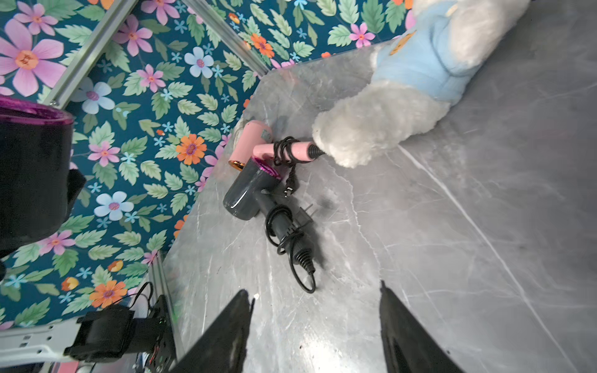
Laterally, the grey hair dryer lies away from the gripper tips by 12.2 centimeters left.
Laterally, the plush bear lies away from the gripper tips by 12.2 centimeters right.
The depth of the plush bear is 22.1 centimeters.
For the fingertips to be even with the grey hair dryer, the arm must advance 29.2 centimeters.
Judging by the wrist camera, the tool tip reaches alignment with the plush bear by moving up.
